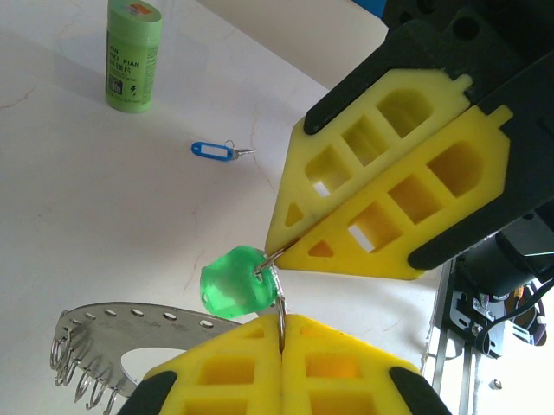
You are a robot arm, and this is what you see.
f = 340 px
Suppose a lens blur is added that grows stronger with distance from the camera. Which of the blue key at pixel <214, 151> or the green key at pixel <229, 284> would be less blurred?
the green key
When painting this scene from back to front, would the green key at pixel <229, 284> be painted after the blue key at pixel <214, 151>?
yes
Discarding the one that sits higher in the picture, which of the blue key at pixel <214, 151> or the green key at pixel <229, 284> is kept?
the green key
